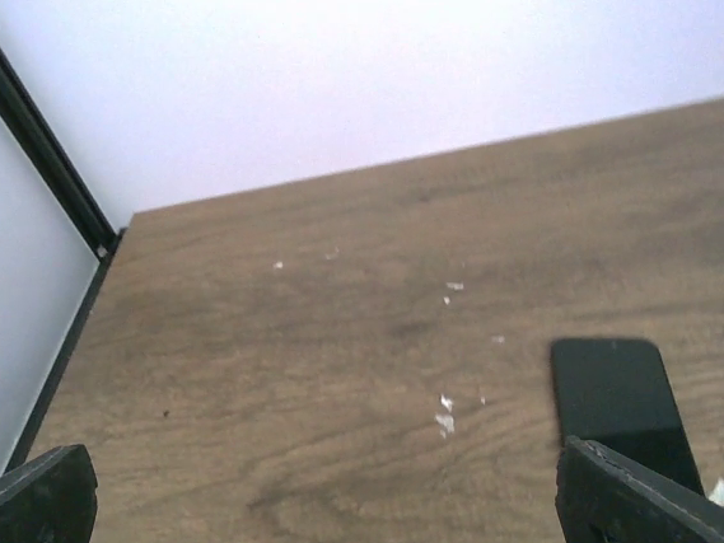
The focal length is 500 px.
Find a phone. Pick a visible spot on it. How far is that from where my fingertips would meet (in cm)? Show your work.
Where the fingertips would meet: pixel (325, 473), depth ≈ 9.5 cm
Phone: pixel (612, 385), depth ≈ 34.3 cm
Forward = object depth - fingertip depth = 34.3 - 9.5 = 24.8 cm
Right of the fingertips ≈ 20.1 cm
Down from the fingertips ≈ 3.1 cm
Total distance = √(forward² + right² + down²) = √(24.8² + 20.1² + 3.1²) = 32.1 cm
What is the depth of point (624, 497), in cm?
7.4
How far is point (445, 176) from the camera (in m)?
0.581
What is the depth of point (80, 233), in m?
0.664
